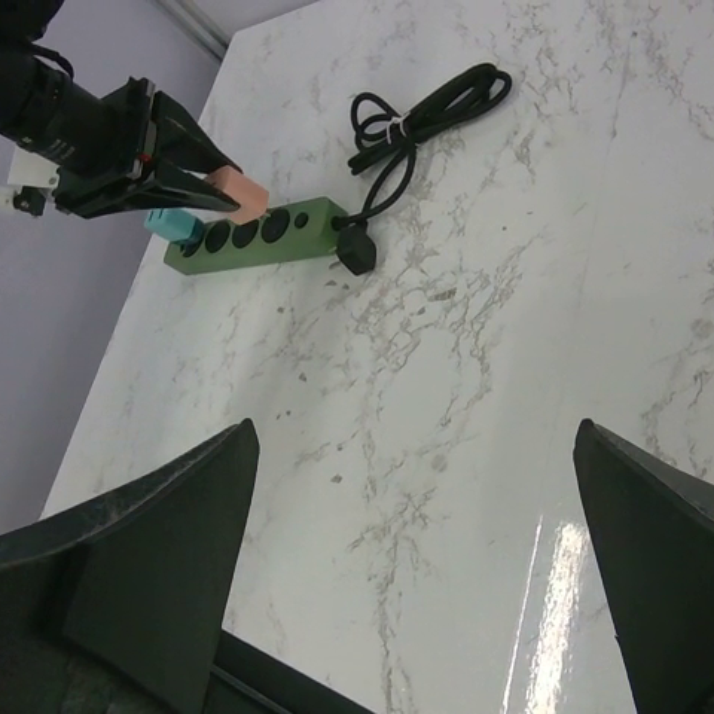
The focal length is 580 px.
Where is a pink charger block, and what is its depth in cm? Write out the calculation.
Position in the image: (226, 179)
Edges: (226, 166), (255, 218)
Span in pixels = √((255 - 226)² + (218 - 166)²) = 60 px
Real span ≈ 4.7 cm
Depth = focal length · real span / span in pixels = 580 · 4.7 / 60 = 45.4 cm
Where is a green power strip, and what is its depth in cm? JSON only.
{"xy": [296, 231], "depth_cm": 53.9}
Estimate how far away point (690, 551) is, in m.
0.087
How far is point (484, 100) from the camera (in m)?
0.500
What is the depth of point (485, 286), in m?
0.446
